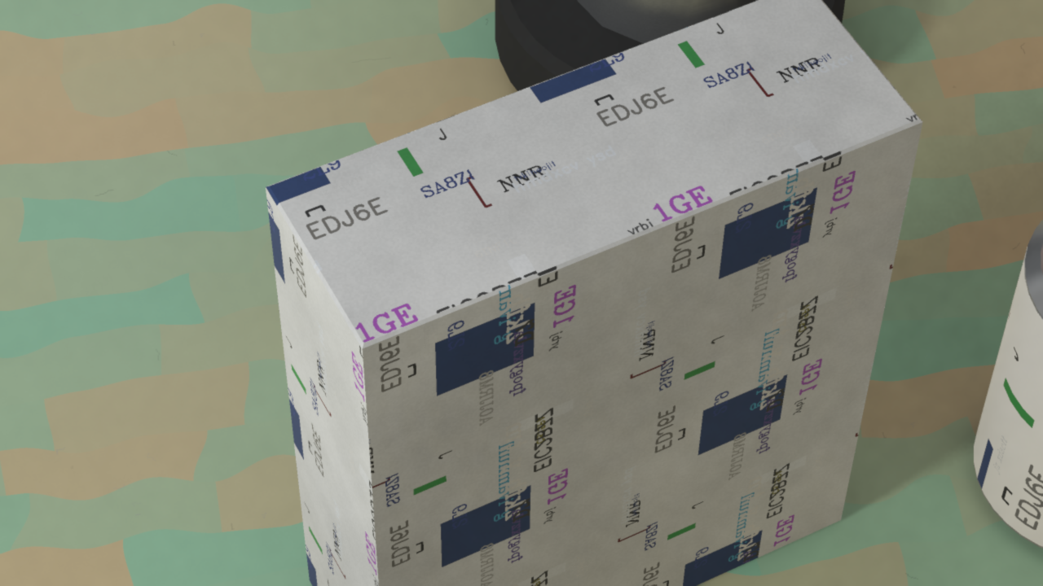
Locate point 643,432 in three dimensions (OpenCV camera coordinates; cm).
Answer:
(3.5, 4.0, 71.5)

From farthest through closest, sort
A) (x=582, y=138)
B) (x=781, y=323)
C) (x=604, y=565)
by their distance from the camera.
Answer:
1. (x=604, y=565)
2. (x=781, y=323)
3. (x=582, y=138)

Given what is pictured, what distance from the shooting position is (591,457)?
2.333ft

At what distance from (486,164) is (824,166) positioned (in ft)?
0.29

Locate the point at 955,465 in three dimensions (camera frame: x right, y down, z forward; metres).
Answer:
(0.146, 0.058, 0.835)

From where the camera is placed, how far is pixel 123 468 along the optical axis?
83.1 cm

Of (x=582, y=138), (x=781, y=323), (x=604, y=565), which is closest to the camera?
(x=582, y=138)

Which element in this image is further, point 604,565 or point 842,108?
point 604,565

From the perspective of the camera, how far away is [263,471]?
831mm

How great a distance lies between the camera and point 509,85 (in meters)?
0.94

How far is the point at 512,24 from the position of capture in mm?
914

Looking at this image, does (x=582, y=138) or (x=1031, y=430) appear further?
(x=1031, y=430)

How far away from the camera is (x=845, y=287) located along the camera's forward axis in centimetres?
71.0

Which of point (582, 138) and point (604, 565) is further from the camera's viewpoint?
point (604, 565)

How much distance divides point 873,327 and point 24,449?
0.29 metres

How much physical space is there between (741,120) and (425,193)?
8.8cm

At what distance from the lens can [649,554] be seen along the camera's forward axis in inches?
30.41

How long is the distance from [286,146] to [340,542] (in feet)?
0.75

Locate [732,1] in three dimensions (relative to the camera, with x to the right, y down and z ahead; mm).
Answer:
(76, -105, 894)

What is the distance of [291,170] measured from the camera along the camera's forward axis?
913mm

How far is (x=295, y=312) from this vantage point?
673mm

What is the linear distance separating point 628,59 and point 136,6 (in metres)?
0.34

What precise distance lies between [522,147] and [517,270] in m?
0.04
